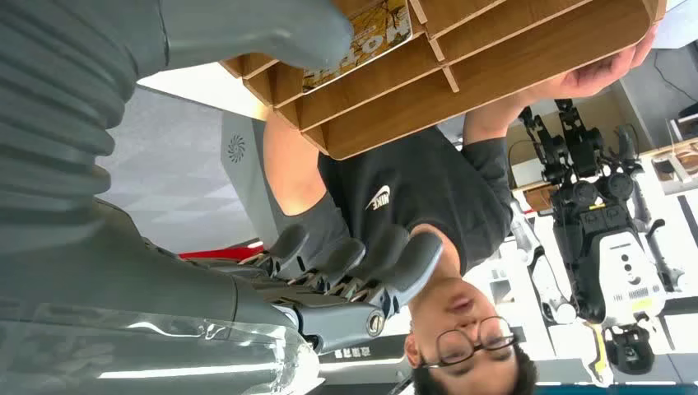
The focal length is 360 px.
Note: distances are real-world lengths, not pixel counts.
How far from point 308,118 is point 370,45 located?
9.0 cm

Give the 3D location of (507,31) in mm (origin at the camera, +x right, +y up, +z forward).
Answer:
(80, 85, 176)

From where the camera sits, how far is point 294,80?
20.5 centimetres

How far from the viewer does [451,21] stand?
0.17m

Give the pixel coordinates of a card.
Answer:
(362, 37)

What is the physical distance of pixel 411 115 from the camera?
227 millimetres

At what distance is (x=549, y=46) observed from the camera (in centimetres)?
19.0

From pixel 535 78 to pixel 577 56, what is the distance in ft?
0.07

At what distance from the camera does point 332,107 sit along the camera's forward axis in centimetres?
22.0

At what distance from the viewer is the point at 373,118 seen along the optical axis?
0.790 feet

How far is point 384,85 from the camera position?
0.20 meters

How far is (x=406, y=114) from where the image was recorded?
229 mm

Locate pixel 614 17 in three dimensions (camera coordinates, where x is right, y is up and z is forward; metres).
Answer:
(0.135, 0.094, 0.178)
